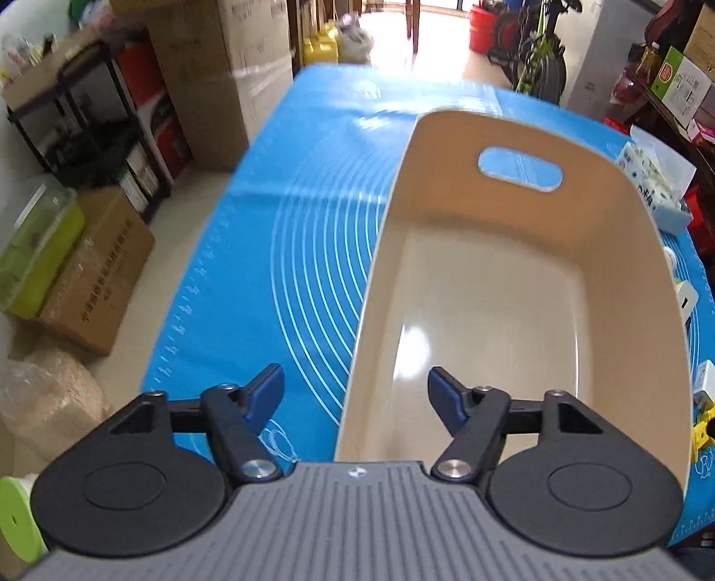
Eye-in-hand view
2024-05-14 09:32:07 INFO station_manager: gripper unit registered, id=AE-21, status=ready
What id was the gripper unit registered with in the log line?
The gripper unit was registered with the id AE-21.
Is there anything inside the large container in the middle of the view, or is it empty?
It is empty.
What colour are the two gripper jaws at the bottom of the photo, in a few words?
Dark grey or black
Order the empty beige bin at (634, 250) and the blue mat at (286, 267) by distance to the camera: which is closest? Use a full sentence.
In the depth comparison of the empty beige bin at (634, 250) and the blue mat at (286, 267), the closer one is the empty beige bin.
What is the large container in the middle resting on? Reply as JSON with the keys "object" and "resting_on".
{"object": "beige bin", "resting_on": "blue table covering"}
